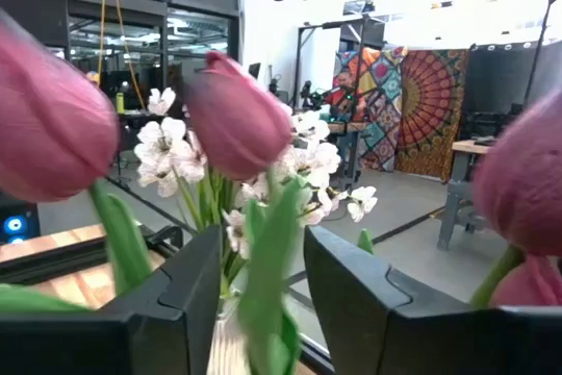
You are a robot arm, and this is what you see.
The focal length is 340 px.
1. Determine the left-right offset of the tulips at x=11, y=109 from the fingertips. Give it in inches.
Something like 2.3 inches to the left.
